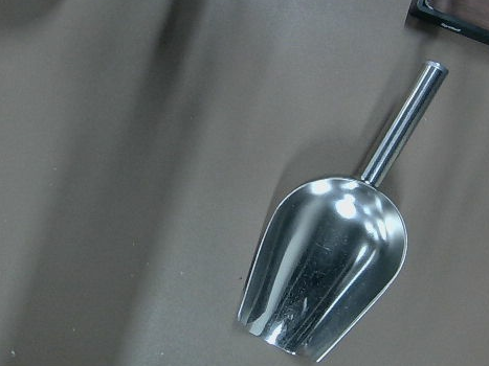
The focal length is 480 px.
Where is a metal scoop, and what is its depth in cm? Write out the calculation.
Pixel: (331, 248)
Endpoints: (324, 179), (405, 251)
Apparent span = √((405 - 324)² + (251 - 179)²) = 108 px
Real span ≈ 7.6 cm
Depth = focal length · real span / apparent span = 480 · 7.6 / 108 = 33.8 cm
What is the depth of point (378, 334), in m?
0.381
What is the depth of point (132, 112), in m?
0.372
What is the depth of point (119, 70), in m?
0.372
